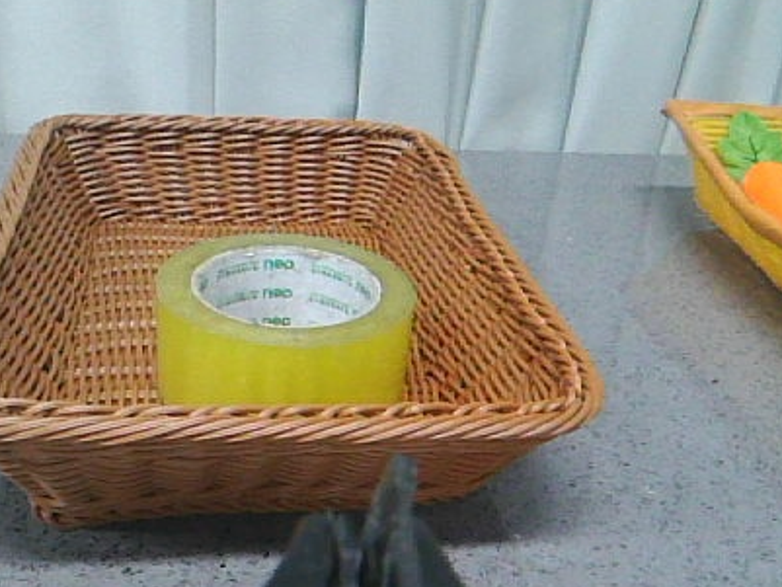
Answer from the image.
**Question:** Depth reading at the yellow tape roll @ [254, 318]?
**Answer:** ~46.3 cm

